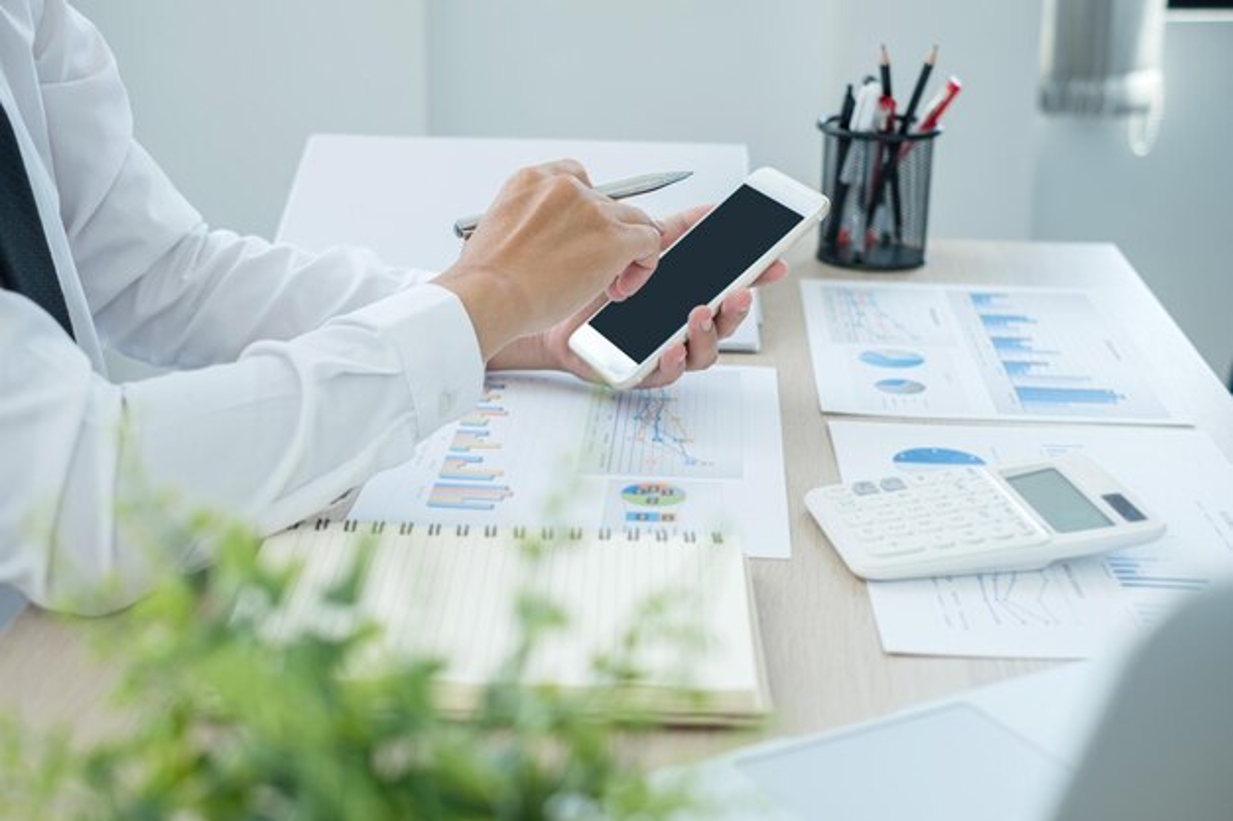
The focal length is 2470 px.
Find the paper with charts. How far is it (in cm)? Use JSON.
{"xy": [603, 461], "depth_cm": 121.5}
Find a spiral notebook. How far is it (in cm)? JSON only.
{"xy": [566, 575], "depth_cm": 105.7}
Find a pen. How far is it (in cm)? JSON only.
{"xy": [603, 189], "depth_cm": 143.7}
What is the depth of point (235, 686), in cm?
71.2
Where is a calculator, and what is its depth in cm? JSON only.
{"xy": [979, 518], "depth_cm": 111.0}
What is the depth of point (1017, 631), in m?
1.054
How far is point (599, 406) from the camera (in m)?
1.296
